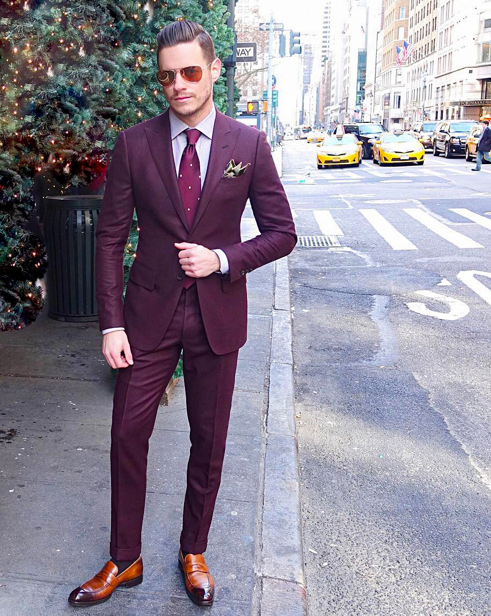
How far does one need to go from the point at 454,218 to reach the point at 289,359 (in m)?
10.6

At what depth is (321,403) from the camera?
5.49 m

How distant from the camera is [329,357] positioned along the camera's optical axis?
664 cm

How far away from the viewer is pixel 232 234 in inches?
107

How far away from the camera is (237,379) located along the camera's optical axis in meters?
5.67

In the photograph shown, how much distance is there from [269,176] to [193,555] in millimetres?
1563

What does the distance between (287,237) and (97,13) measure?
102 inches

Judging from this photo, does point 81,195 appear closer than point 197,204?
No

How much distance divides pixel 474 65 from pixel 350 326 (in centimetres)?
7693

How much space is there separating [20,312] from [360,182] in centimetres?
2135

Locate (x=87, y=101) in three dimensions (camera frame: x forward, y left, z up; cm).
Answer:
(484, 106, 139)

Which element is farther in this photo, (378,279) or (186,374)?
(378,279)

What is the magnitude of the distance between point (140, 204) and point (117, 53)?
2411mm

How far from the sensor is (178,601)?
9.41 ft

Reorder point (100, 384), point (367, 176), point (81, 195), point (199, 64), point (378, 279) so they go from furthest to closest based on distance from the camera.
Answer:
point (367, 176) → point (378, 279) → point (81, 195) → point (100, 384) → point (199, 64)

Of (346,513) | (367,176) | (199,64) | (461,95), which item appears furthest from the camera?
(461,95)

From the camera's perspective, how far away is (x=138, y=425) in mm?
2715

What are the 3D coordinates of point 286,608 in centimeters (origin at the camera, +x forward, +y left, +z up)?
(290, -17, -122)

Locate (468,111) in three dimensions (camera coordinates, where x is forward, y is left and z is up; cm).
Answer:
(7856, -2448, 2151)

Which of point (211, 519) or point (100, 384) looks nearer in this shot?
point (211, 519)

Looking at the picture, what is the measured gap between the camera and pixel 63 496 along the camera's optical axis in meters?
3.67

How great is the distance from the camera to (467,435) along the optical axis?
193 inches

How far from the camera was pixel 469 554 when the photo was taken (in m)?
3.46
